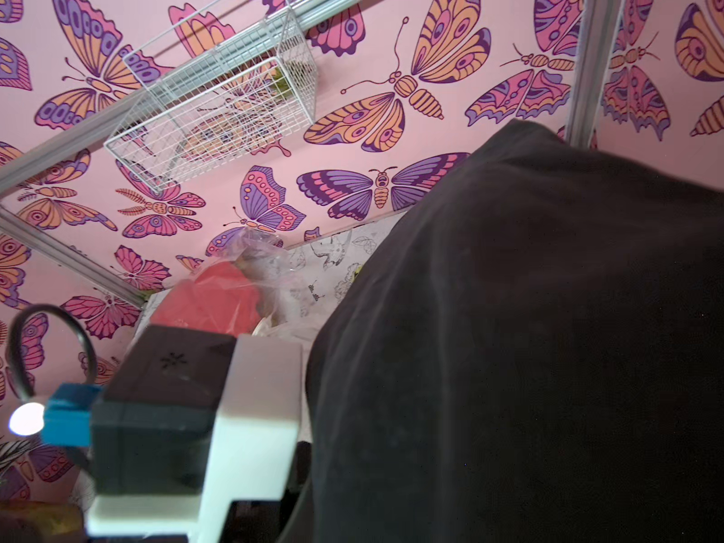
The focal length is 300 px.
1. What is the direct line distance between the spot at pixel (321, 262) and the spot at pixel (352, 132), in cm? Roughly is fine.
I'd say 27 centimeters.
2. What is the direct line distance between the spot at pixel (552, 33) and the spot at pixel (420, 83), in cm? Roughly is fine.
I'd say 22 centimeters.
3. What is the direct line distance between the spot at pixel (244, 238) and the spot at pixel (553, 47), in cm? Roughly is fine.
I'd say 73 centimeters.
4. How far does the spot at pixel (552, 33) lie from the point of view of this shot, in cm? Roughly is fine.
Roughly 49 centimeters.
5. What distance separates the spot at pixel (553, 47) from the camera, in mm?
508 millimeters.
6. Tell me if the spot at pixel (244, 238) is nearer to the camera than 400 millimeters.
Nope
